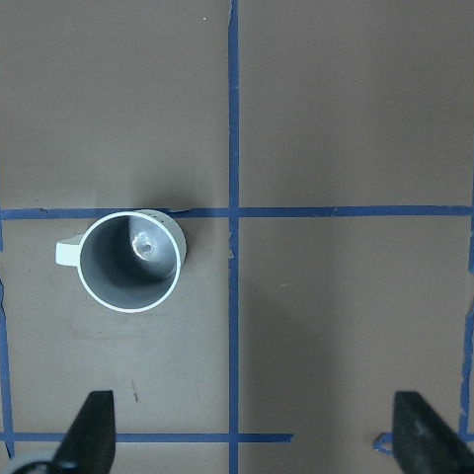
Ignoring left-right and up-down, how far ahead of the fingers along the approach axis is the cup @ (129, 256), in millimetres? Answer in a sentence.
Depth-wise, along the approach, the cup @ (129, 256) lies in front of the fingers by 304 mm.
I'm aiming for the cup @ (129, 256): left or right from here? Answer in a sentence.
The lateral correction needed for the cup @ (129, 256) is to the left.
